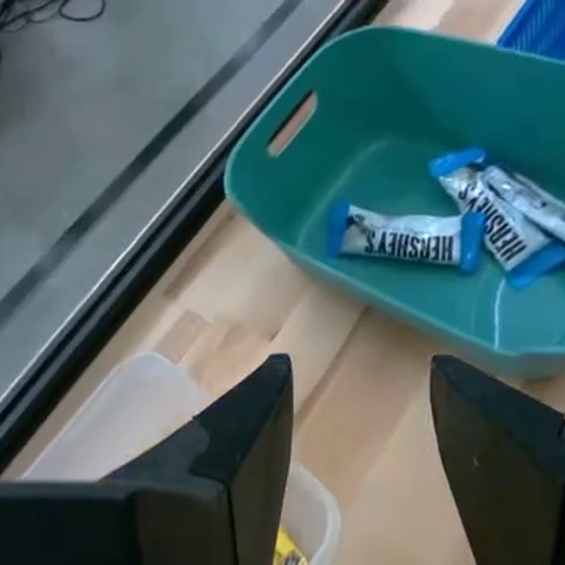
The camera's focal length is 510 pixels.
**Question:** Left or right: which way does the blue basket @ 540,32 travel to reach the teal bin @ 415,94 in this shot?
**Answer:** Left

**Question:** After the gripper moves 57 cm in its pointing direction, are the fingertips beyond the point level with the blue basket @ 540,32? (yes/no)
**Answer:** Yes

